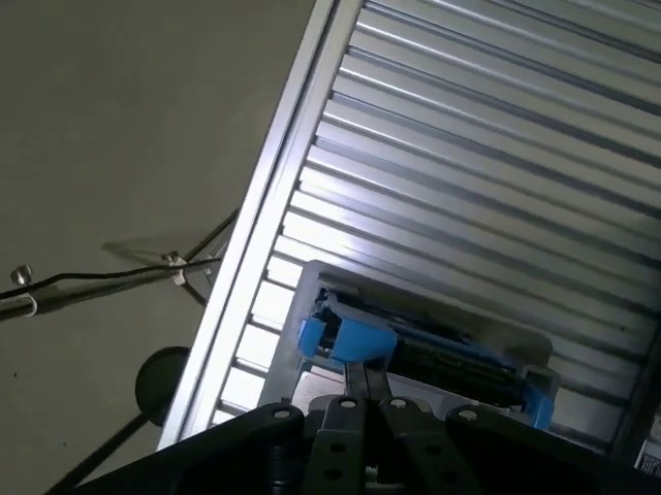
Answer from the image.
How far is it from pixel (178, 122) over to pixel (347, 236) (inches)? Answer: Roughly 39.1 in.
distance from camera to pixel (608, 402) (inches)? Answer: Roughly 13.7 in.
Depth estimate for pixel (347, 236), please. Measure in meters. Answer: Roughly 0.350 m.
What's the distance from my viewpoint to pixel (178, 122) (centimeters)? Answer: Roughly 116.0 cm.
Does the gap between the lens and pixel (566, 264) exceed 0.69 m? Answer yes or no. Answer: No.
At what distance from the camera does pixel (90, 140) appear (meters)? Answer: Roughly 1.172 m.
